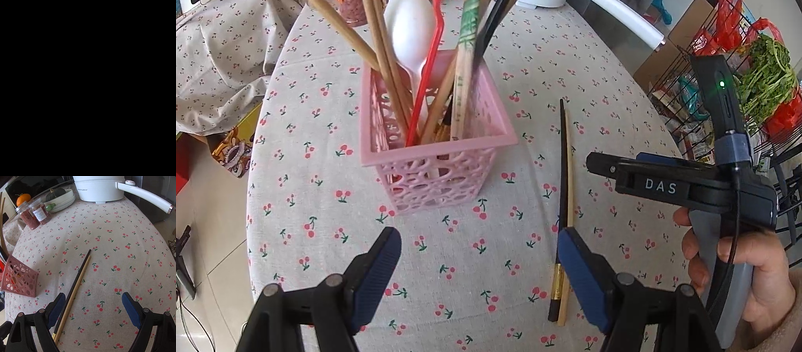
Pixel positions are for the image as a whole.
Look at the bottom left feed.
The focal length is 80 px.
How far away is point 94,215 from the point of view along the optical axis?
25.1 centimetres

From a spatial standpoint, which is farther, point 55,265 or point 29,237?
point 29,237

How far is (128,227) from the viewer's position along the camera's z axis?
0.657 feet

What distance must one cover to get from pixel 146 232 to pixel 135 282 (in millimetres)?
156

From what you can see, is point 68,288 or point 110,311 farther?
point 68,288

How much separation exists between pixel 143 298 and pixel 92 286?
0.328ft

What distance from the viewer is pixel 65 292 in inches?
6.13

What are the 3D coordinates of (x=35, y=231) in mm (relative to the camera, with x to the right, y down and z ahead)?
(-227, -142, 287)

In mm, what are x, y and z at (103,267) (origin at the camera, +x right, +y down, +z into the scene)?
(30, 6, 164)

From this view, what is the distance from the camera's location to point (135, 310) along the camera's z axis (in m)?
0.065

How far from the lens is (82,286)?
15.5 centimetres

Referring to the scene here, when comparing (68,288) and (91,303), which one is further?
(68,288)

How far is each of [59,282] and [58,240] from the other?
125 millimetres

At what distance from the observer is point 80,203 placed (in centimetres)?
31.4

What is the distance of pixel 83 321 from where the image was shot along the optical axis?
124mm

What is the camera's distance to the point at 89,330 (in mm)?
114

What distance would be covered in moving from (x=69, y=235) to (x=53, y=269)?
10.4cm
